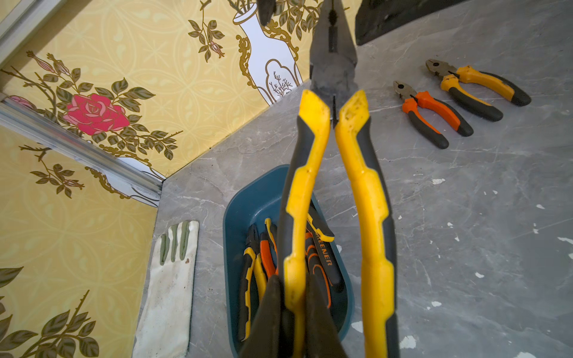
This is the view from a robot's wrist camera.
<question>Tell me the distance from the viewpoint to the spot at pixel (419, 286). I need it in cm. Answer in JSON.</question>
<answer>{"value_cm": 23.7}</answer>
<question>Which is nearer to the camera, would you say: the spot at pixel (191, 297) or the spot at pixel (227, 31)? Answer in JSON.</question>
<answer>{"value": "spot at pixel (191, 297)"}</answer>
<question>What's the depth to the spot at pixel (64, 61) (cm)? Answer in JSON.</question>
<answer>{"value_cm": 42.5}</answer>
